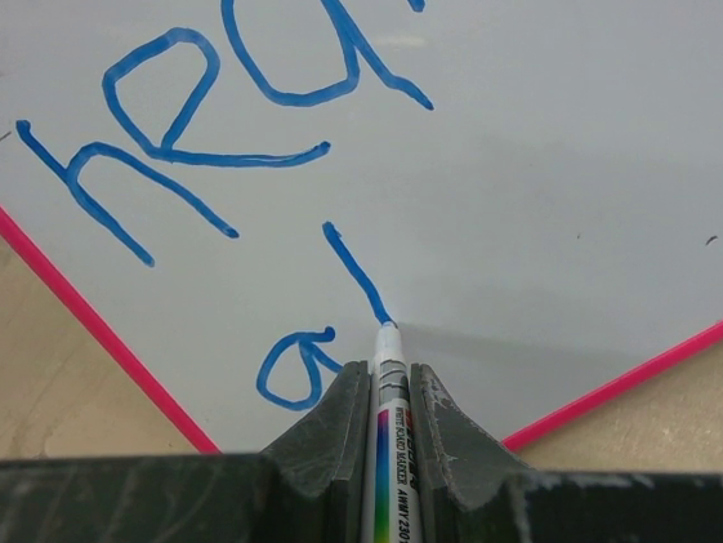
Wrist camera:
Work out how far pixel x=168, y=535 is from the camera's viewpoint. 3.1 centimetres.
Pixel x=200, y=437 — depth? 19.5 centimetres.
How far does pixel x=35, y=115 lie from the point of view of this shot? 16.5 centimetres.
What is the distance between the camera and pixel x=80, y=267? 17.7 centimetres.
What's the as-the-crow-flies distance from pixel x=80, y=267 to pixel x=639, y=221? 17.4 centimetres.
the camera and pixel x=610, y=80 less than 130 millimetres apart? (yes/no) No.
